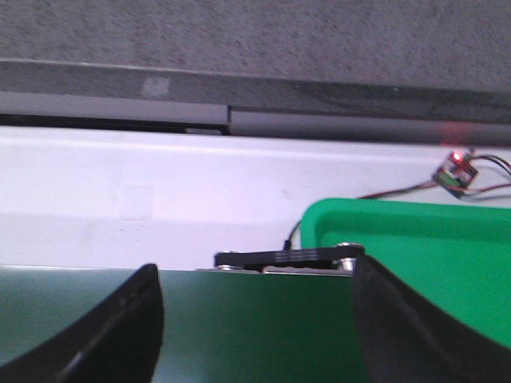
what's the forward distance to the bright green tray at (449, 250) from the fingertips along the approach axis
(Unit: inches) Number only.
9.2
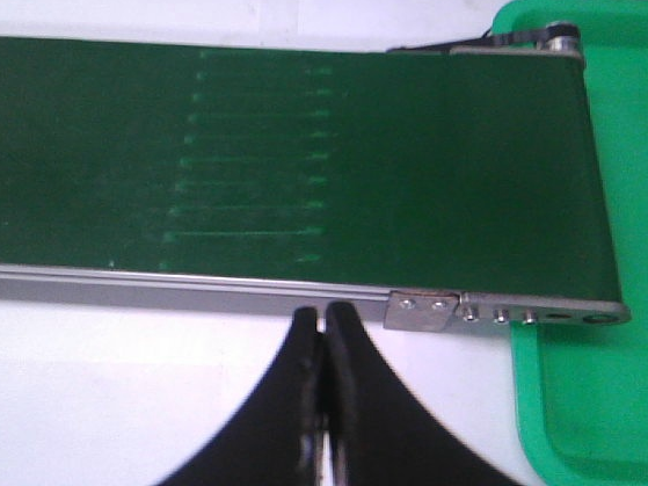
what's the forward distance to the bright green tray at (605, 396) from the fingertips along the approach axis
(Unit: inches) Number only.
6.4
